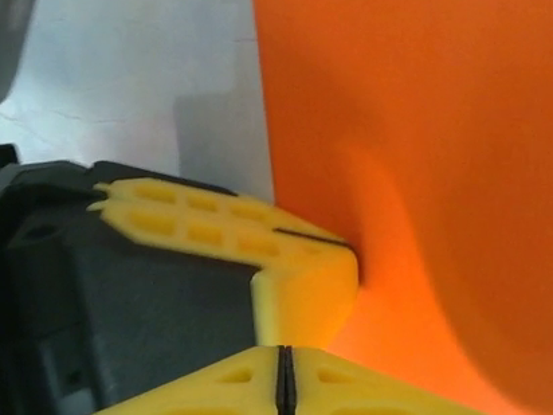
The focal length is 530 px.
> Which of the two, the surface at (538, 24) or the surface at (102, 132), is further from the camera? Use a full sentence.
Between the surface at (538, 24) and the surface at (102, 132), the object deeper in the scene is the surface at (102, 132).
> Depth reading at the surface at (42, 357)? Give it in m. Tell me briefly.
The depth of the surface at (42, 357) is 0.105 m.
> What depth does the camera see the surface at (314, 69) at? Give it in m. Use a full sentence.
From where the picture was taken, the surface at (314, 69) is about 0.126 m away.
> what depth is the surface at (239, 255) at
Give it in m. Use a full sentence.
The estimated depth of the surface at (239, 255) from the camera is 0.111 m.
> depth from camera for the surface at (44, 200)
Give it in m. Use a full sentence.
The camera is separated from the surface at (44, 200) by 0.118 m.
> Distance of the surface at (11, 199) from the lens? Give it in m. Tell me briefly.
The surface at (11, 199) is at a depth of 0.115 m.
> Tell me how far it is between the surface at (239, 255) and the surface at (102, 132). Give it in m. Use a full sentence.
A straight line from the surface at (239, 255) to the surface at (102, 132) would be 0.099 m long.
